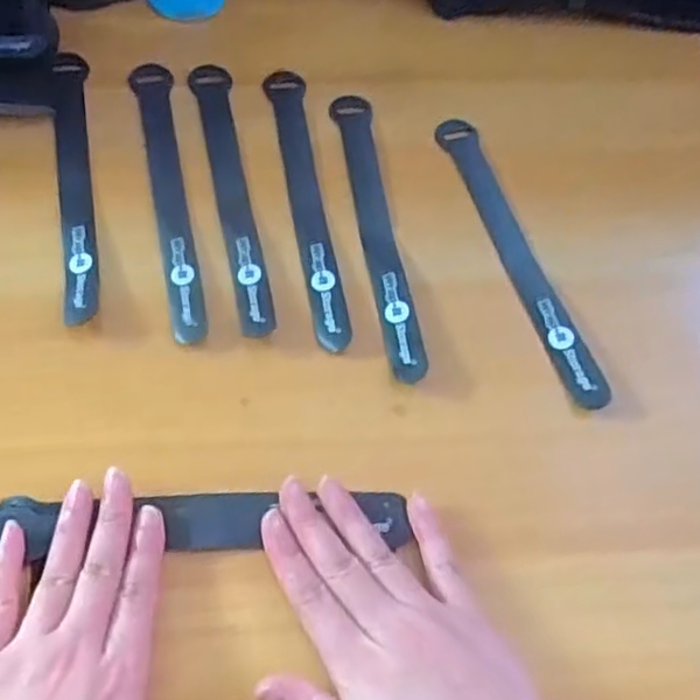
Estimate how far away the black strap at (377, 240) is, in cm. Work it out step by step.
Edges: (347, 95), (415, 383)
True size ≈ 17.2 cm
Size in pixels = √((415 − 347)² + (383 − 95)²) = 296 px
Focal length ≈ 750 px
Distance = focal length × true size ÷ size in pixels = 750 × 17.2 ÷ 296 = 43.6 cm
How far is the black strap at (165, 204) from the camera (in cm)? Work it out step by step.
Edges: (148, 65), (197, 343)
True size ≈ 16.8 cm
Size in pixels = √((197 − 148)² + (343 − 65)²) = 282 px
Distance = focal length × true size ÷ size in pixels = 750 × 16.8 ÷ 282 = 44.7 cm
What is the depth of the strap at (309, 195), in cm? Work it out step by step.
Edges: (280, 71), (339, 351)
True size ≈ 17.0 cm
Size in pixels = √((339 − 280)² + (351 − 71)²) = 286 px
Distance = focal length × true size ÷ size in pixels = 750 × 17.0 ÷ 286 = 44.6 cm
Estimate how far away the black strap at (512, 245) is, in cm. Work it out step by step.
Edges: (448, 120), (599, 409)
True size ≈ 18.7 cm
Size in pixels = √((599 − 448)² + (409 − 120)²) = 326 px
Distance = focal length × true size ÷ size in pixels = 750 × 18.7 ÷ 326 = 43.0 cm
